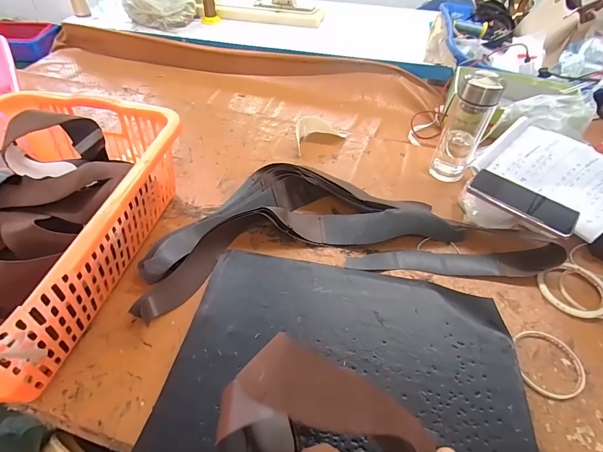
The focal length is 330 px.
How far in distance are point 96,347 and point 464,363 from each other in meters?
0.467

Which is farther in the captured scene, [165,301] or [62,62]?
[62,62]

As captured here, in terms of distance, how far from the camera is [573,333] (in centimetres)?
45.7

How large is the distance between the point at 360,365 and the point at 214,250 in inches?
10.87

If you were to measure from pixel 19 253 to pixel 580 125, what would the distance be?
0.978m

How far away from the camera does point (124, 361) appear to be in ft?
1.375

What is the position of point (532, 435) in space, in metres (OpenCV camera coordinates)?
(0.249, 0.226, 0.358)

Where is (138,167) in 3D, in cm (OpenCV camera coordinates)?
(-21.4, -7.7, 43.8)

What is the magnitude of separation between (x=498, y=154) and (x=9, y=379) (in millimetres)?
805

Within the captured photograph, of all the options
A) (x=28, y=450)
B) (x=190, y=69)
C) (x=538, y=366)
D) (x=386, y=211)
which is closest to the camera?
(x=538, y=366)

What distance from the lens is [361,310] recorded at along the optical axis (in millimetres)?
451

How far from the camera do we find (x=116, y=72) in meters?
1.002

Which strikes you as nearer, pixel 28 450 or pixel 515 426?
pixel 515 426

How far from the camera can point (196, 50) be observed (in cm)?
99.4

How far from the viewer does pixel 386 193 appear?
0.644m

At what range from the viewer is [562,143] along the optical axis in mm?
606

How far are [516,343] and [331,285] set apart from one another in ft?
0.844

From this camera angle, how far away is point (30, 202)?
442 mm

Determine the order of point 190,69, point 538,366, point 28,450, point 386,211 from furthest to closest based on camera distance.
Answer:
point 190,69 > point 28,450 > point 386,211 > point 538,366

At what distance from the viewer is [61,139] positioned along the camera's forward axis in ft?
1.999

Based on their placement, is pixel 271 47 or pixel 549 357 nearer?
pixel 549 357

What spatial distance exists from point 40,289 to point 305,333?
28.9 cm

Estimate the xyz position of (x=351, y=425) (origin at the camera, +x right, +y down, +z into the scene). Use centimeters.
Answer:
(3.2, 12.8, 21.2)
